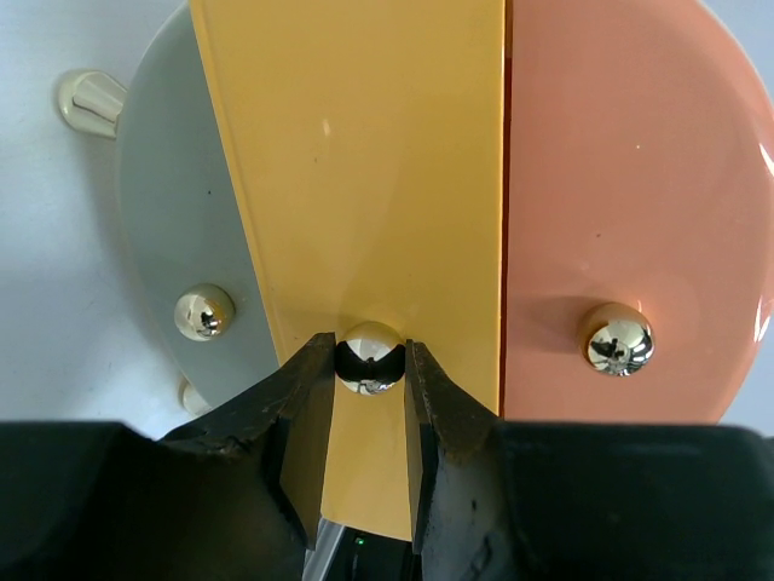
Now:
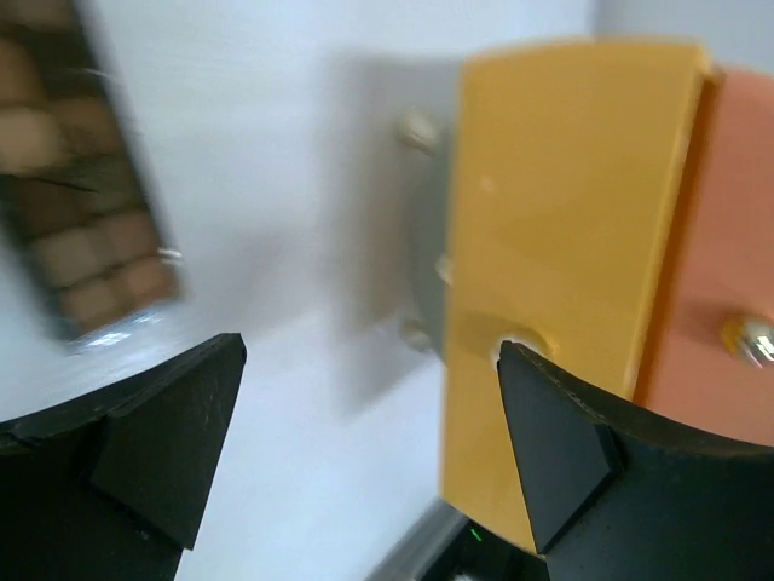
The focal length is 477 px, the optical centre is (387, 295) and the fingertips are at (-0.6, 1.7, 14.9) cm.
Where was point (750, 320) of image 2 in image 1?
[613, 316]
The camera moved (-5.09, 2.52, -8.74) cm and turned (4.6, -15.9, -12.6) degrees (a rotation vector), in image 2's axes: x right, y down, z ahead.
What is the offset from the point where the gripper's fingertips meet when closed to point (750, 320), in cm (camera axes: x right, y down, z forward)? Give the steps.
In image 1: (613, 316)
Lens distortion: small
With the camera's turn undone = (613, 316) rotated by (-4.6, 15.9, 12.6) degrees = (791, 439)
Parallax in y = 439 - 320 = 119 px
Pixels from centre = 439 - 295 = 144 px
Depth = (focal length * move down - pixels from centre * move ahead) / parallax = (477 * 2.52 - 144 * (-8.74)) / 119 = (1202.04 - (-1258.56)) / 119 = 2460.6 / 119 = 20.7 cm
Right of the camera: about 16.0 cm
Down from the camera: about 1.1 cm
From the fingertips = (right, down, depth) - fingertips = (16.0, 1.1, 20.7) - (-0.6, 1.7, 14.9) = (16.6, -0.6, 5.8) cm
If I closed now, would that point be between the fingertips? no
